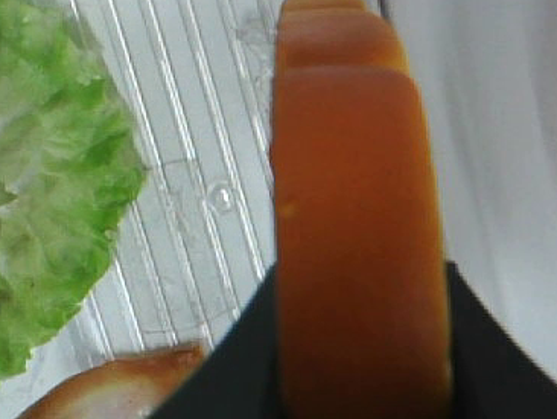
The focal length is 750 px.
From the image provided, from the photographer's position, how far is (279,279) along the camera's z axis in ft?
0.271

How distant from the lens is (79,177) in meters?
0.227

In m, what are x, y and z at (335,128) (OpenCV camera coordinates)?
(0.006, -0.009, 0.084)

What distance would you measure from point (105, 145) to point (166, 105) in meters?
0.021

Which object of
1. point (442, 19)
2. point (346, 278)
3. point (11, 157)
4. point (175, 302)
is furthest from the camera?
point (175, 302)

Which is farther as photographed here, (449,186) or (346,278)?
(449,186)

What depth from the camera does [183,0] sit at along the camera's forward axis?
0.210 metres

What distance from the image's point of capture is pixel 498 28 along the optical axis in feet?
0.640

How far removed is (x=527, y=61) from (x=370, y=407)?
0.142 metres

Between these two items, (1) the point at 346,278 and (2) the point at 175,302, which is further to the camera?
(2) the point at 175,302

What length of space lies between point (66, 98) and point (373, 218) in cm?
16.1

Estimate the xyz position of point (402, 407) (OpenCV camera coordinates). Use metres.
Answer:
(0.013, 0.021, 0.081)

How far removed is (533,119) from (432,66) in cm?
3.2

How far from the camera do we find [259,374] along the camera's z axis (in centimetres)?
8.7

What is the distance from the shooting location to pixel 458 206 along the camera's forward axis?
21.3cm

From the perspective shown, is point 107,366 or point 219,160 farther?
point 107,366

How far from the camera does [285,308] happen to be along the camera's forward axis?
82 millimetres

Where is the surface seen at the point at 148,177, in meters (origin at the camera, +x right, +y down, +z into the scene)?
(-0.038, -0.010, 0.230)

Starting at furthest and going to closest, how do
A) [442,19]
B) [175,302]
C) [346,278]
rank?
[175,302], [442,19], [346,278]

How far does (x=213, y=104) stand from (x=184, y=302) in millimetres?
63

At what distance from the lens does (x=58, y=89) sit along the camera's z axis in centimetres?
22.1

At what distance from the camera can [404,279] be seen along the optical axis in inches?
3.16

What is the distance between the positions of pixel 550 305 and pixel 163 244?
116mm
